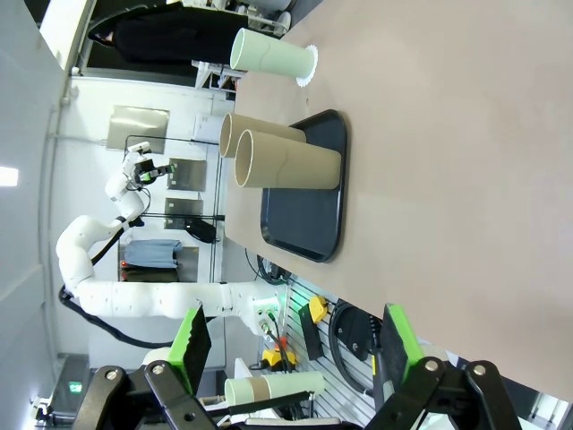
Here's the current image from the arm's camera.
- the tan cups seen at (286, 167) depth value: 0.46 meters.
- the spot at pixel (85, 40) depth from viewpoint: 3.46 meters.
- far object the spot at pixel (174, 383) vs the spot at pixel (115, 127): The spot at pixel (115, 127).
- dist the tan cups seen at (286, 167) to the spot at pixel (474, 28): 0.31 meters.
- Euclidean distance the spot at pixel (174, 383) to the spot at pixel (85, 40): 5.18 meters.
